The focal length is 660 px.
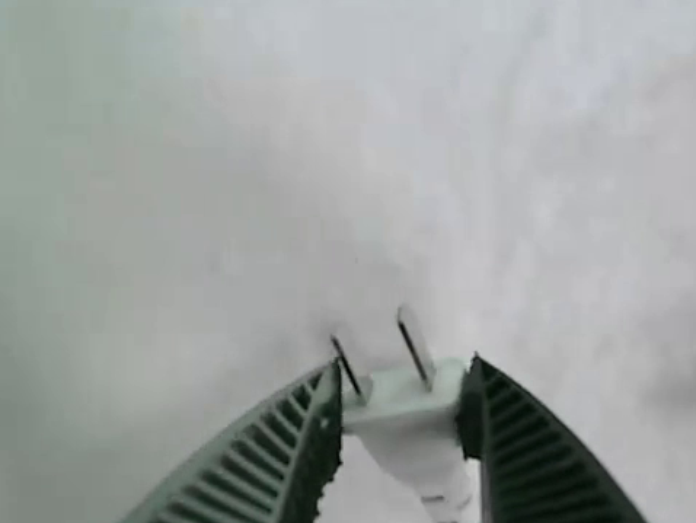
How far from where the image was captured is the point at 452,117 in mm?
124

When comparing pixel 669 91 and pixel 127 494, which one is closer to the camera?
pixel 669 91

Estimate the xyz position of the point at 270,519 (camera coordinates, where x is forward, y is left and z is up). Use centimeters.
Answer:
(8.8, 1.0, -3.4)

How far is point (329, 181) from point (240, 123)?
0.81 inches

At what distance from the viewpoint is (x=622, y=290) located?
0.419 ft

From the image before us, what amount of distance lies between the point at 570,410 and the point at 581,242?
0.036 m

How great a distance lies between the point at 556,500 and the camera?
90 millimetres

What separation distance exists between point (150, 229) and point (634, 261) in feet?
0.318

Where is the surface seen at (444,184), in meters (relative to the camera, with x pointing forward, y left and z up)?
(0.127, -0.019, 0.015)

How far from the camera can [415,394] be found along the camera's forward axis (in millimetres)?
125

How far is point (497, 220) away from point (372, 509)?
0.071 m

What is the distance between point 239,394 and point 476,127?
7.6 centimetres

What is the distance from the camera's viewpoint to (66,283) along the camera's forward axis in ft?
0.477

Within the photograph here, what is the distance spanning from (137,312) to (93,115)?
4.1cm

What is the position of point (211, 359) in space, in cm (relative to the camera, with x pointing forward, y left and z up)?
(14.5, 2.9, -2.1)

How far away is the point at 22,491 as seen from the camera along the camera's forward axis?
6.34 inches

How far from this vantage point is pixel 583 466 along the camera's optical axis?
3.73 inches

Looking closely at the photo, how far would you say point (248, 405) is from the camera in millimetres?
147

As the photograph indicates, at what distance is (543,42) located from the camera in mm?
118
